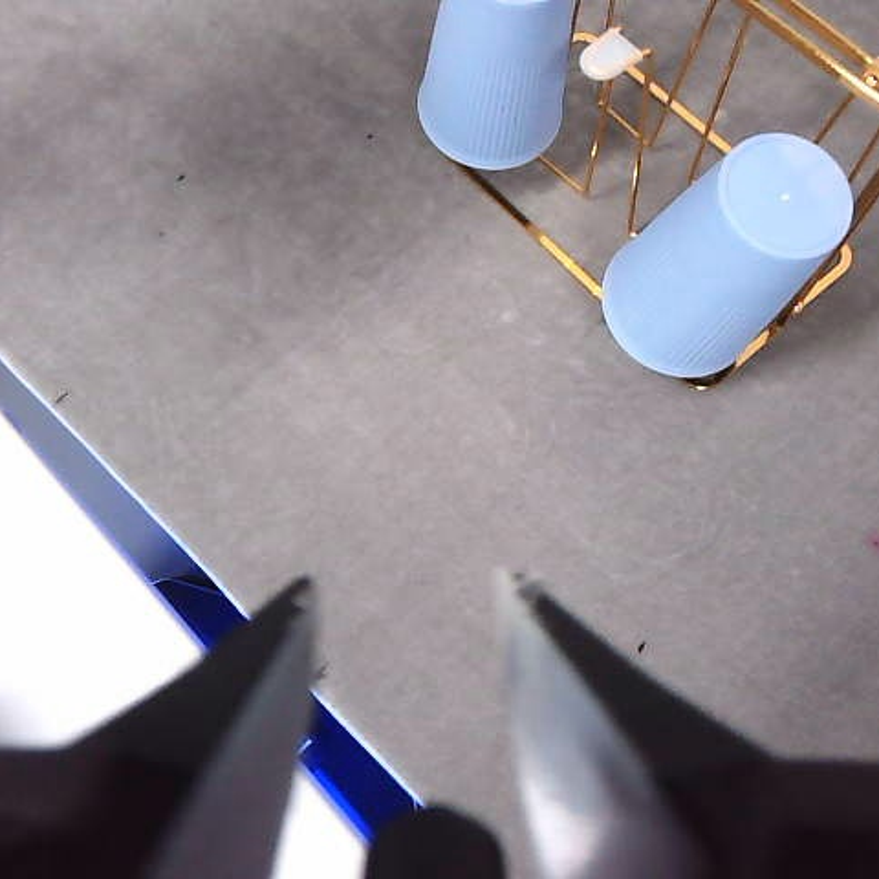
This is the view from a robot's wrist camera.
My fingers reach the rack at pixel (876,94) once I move 17.5 centimeters right, 8.0 centimeters up and 24.2 centimeters forward.
